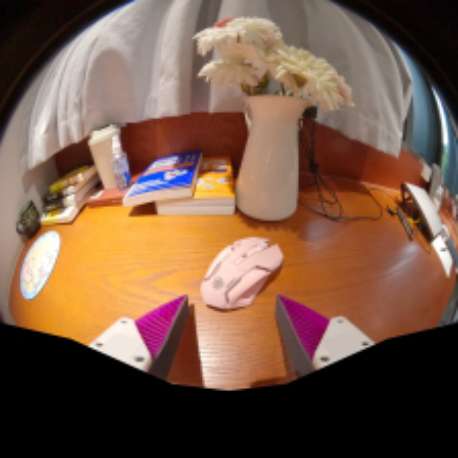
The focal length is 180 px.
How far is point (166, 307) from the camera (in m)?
0.125
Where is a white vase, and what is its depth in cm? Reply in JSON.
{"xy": [268, 182], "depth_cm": 28.0}
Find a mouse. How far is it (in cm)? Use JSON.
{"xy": [240, 268], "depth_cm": 19.9}
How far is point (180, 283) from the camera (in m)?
0.223
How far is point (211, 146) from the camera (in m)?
0.447
